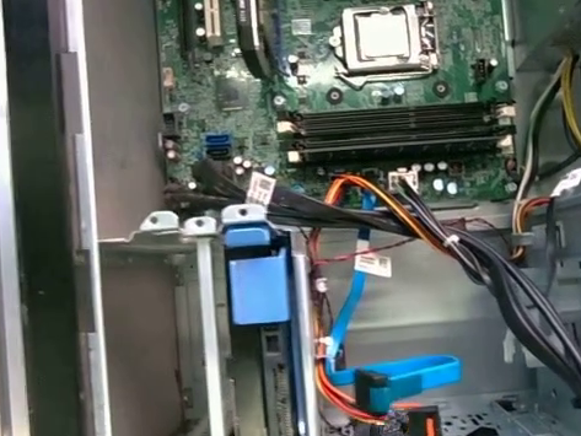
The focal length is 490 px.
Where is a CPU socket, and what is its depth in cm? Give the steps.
Location: (378, 39)
Opposite edges: (335, 46), (435, 35)
Apparent span = sqrt((435 - 335)**2 + (46 - 35)**2) = 101 px
Real span ~ 7.1 cm
Distance from the camera = focal length * real span / apparent span = 490 * 7.1 / 101 = 34.4 cm
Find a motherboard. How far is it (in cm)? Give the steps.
Location: (316, 66)
Opposite edges: (162, 78), (509, 78)
Apparent span = 509 - 162 = 347 px
Real span ~ 24.1 cm
Distance from the camera = focal length * real span / apparent span = 490 * 24.1 / 347 = 34.0 cm
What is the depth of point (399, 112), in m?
0.334
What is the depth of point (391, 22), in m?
0.336
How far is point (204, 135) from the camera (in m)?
0.335
